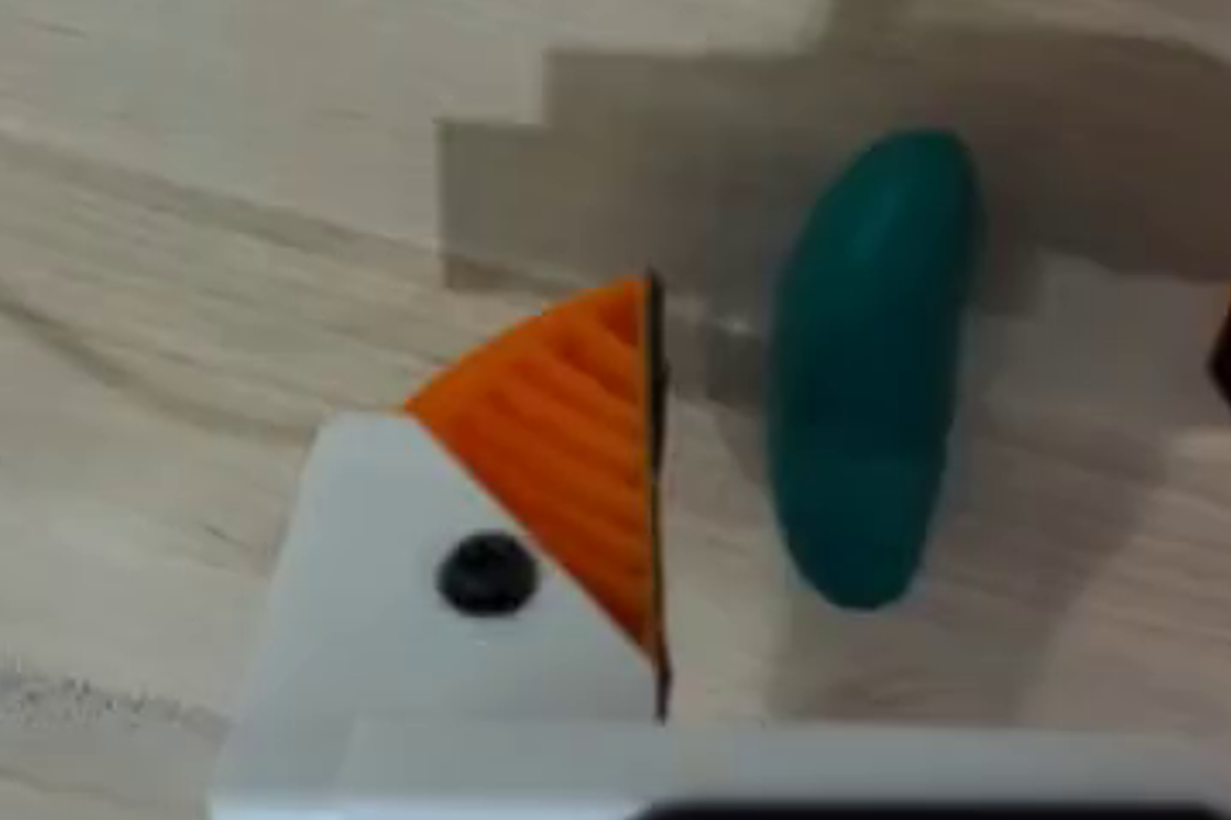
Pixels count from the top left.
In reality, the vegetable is 3.2 centimeters wide.
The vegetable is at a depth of 19.6 centimeters.
